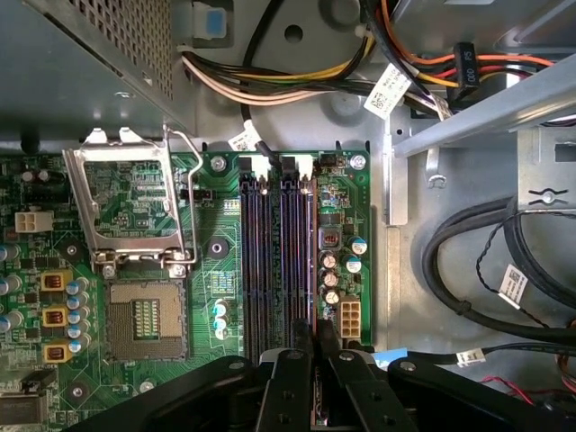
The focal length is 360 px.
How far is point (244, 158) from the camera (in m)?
0.168
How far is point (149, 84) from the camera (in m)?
0.124
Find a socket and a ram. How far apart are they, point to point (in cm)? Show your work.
Socket: pixel (145, 315), depth ≈ 18.3 cm
Ram: pixel (310, 260), depth ≈ 17.6 cm
Difference in the image plane ≈ 9.0 cm
Depth difference = 18.3 - 17.6 = 0.7 cm
Straight-line distance = √(difference in the image plane² + depth difference²) = √(9.0² + 0.7²) = 9.0 cm
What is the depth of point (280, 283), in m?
0.180
